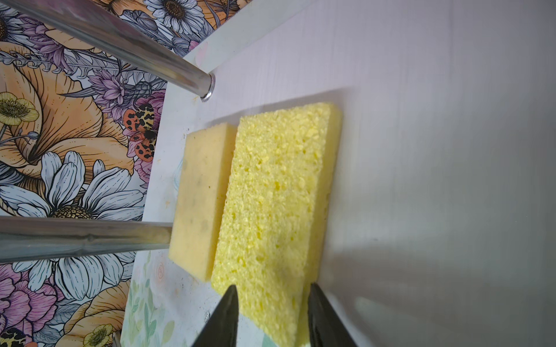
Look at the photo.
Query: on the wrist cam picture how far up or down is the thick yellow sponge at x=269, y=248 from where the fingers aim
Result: 0.1in up
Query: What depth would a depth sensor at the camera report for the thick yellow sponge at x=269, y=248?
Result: 4.5in
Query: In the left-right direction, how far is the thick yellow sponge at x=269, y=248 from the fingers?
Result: 0.1in left
